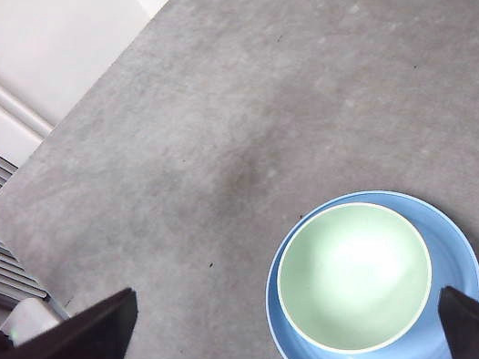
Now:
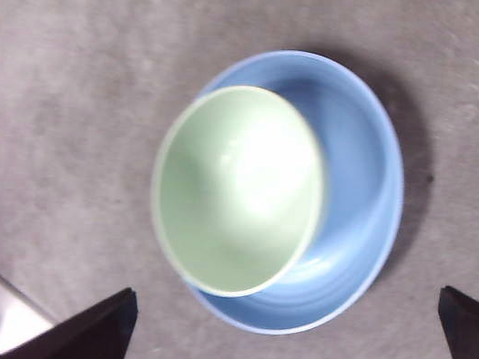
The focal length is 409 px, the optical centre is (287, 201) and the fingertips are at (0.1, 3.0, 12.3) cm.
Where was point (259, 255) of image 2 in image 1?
[349, 331]
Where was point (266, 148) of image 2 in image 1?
[367, 253]
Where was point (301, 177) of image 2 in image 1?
[398, 279]
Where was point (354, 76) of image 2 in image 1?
[452, 222]
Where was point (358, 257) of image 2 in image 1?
[432, 357]
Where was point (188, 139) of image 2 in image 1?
[312, 230]
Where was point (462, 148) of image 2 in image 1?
out of view
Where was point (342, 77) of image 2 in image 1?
[441, 221]
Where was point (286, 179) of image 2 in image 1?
[380, 280]
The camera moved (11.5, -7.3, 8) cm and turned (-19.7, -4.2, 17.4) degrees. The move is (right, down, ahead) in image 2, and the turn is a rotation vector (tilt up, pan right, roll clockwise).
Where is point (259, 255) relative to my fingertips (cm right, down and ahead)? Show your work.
In image 1: (349, 331)
Lens distortion: small
Without the rotation = (349, 331) rotated by (19.7, 4.2, -17.4) degrees = (391, 161)
Disparity in x = 391 - 259 = 132 px
Pixels from centre = 391 - 287 = 104 px
Depth = (focal length * move right - pixels from centre * move ahead) / disparity = (409 * 11.5 - 104 * 8) / 132 = (4703.5 - 832) / 132 = 3871.5 / 132 = 29.3 cm
Right of the camera = (x - centre x) * depth / focal length = (259 - 287) * 29.3 / 409 = -2.0 cm
Down from the camera = (y - centre y) * depth / focal length = (255 - 201) * 29.3 / 409 = 3.9 cm
Offset = (right, down, depth) - fingertips = (-2.0, 3.9, 29.3) - (0.1, 3.0, 12.3) = (-2.1, 0.9, 17.0) cm
Would the fingertips close on that exact spot? no
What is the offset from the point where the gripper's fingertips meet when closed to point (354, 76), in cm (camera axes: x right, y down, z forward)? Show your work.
In image 1: (452, 222)
Lens distortion: small
Without the rotation = (452, 222) rotated by (19.7, 4.2, -17.4) degrees = (476, 16)
Disparity in x = 476 - 354 = 122 px
Pixels from centre = 476 - 287 = 189 px
Depth = (focal length * move right - pixels from centre * move ahead) / disparity = (409 * 11.5 - 189 * 8) / 122 = (4703.5 - 1512) / 122 = 3191.5 / 122 = 26.2 cm
Right of the camera = (x - centre x) * depth / focal length = (354 - 287) * 26.2 / 409 = 4.3 cm
Down from the camera = (y - centre y) * depth / focal length = (76 - 201) * 26.2 / 409 = -8.0 cm
Offset = (right, down, depth) - fingertips = (4.3, -8.0, 26.2) - (0.1, 3.0, 12.3) = (4.2, -11.0, 13.9) cm
Would the fingertips close on that exact spot? no
